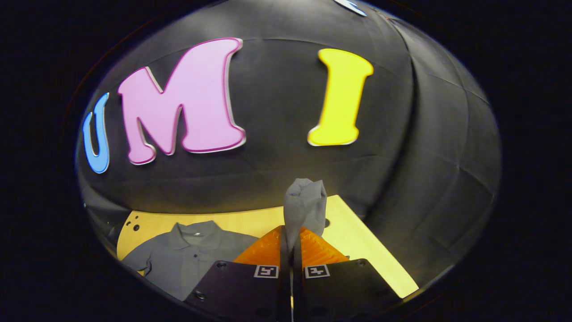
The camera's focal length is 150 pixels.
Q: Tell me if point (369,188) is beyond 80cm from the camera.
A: No
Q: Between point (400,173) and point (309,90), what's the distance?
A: It comes to 51.5cm.
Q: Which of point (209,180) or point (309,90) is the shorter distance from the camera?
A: Point (309,90), by the look of it.
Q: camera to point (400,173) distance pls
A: 44.5cm, roughly.
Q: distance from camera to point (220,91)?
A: Its depth is about 16.9cm.
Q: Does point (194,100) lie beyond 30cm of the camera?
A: No
